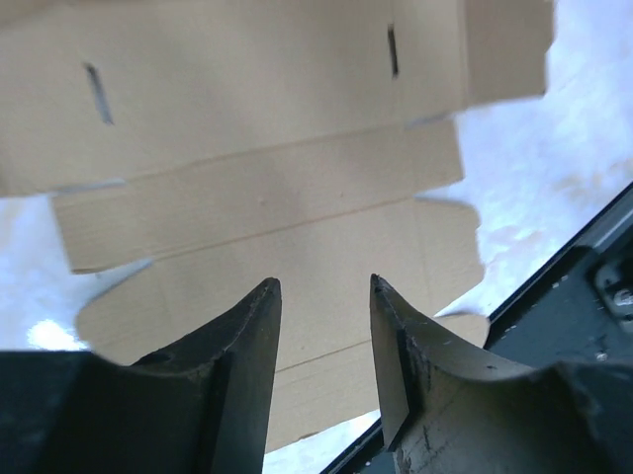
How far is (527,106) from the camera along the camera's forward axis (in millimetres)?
289

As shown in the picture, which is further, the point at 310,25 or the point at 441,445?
the point at 310,25

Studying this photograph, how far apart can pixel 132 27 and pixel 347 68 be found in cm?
12.8

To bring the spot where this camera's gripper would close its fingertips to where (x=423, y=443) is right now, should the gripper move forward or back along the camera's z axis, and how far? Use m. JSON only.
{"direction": "back", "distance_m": 0.081}

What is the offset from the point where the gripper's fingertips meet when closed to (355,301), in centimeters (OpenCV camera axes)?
(2.2, 2.5, 11.6)

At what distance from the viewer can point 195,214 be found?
23.1 centimetres

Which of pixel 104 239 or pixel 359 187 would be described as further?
pixel 359 187

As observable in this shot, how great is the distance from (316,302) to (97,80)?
18.3 cm

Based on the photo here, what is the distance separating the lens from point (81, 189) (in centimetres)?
21.4

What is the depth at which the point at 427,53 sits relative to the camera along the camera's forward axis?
10.37 inches

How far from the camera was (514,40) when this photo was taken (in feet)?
0.92

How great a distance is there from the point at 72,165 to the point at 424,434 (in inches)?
8.87

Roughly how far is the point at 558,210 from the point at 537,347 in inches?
4.38

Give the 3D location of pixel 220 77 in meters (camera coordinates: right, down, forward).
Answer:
(-0.060, -0.095, 0.228)

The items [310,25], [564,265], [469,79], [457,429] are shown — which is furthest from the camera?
[564,265]

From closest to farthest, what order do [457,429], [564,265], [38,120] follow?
[457,429]
[38,120]
[564,265]

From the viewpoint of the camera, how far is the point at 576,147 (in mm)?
306

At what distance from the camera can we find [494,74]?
0.28 m

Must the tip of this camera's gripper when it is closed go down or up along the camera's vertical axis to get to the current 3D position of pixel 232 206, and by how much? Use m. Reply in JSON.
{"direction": "up", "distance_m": 0.038}

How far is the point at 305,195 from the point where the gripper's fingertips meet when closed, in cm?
11.0

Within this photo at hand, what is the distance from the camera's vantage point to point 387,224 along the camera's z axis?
10.48 inches

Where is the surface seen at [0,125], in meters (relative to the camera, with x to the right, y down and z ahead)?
(-0.169, -0.059, 0.201)

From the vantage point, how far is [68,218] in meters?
0.21

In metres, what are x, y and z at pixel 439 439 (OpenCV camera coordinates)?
(0.019, 0.033, 0.062)

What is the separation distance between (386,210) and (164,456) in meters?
0.23

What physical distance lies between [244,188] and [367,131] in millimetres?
89

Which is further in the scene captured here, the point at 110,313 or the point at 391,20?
the point at 391,20
